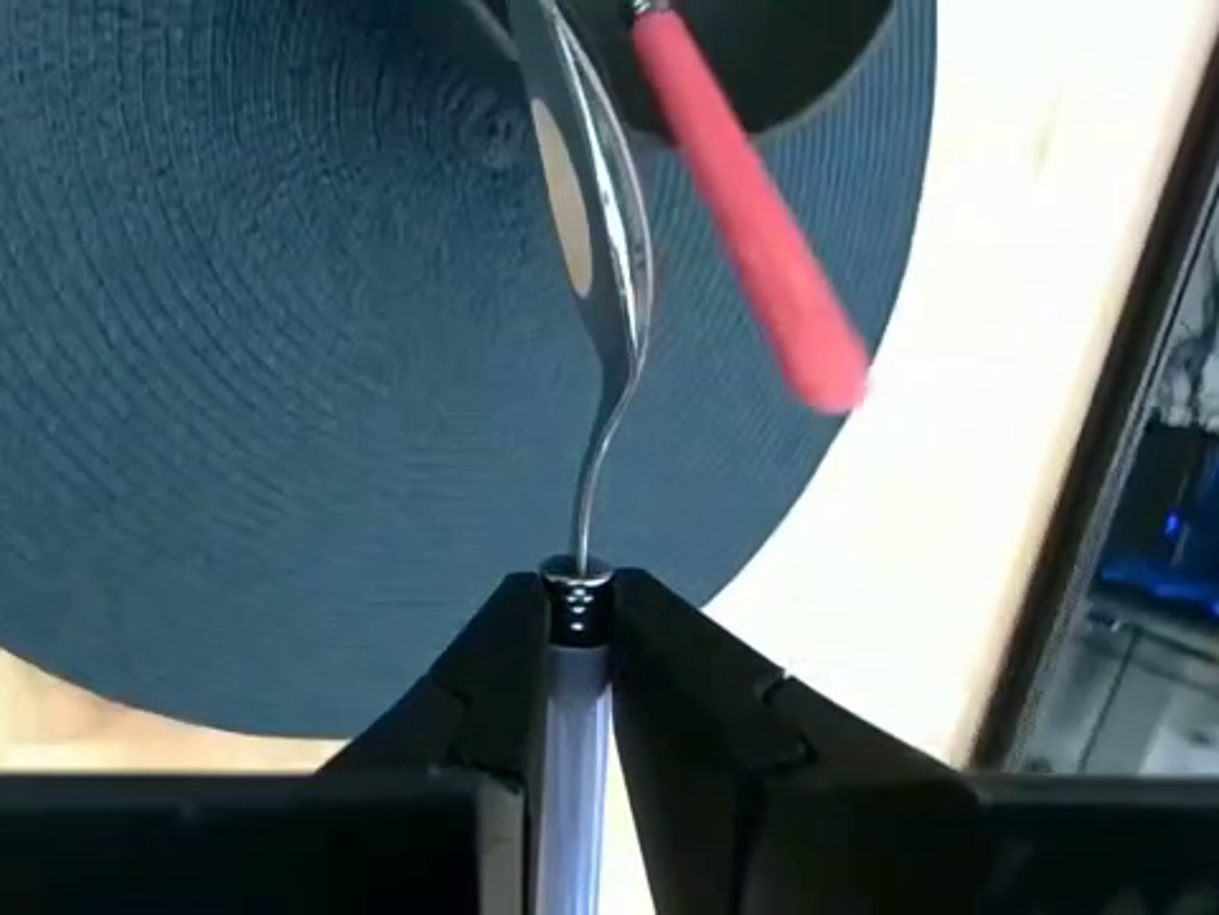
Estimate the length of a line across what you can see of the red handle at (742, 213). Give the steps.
Physical size ~ 1.2 cm
Endpoints: (716, 227), (777, 196)
Size in the image = sqrt((777 - 716)**2 + (227 - 196)**2) = 68 px
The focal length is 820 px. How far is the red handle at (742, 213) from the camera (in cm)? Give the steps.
Depth = focal length * physical size / size in the image = 820 * 1.2 / 68 = 14.5 cm
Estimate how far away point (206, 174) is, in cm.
19.9
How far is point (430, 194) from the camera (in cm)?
22.9
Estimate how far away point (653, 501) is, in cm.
30.5
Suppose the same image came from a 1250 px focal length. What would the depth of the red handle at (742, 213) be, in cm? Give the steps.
Depth = focal length * physical size / size in the image = 1250 * 1.2 / 68 = 22.1 cm
